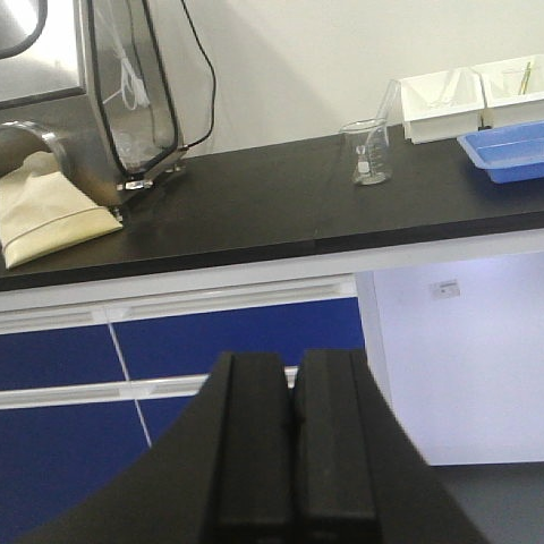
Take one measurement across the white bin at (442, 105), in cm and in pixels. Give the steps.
True size ≈ 15.4 cm
Opposite edges: (403, 112), (482, 98)
Size in pixels = √((482 − 403)² + (112 − 98)²) = 80 px
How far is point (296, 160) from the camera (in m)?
1.248
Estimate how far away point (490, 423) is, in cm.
126.4
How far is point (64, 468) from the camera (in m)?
1.011
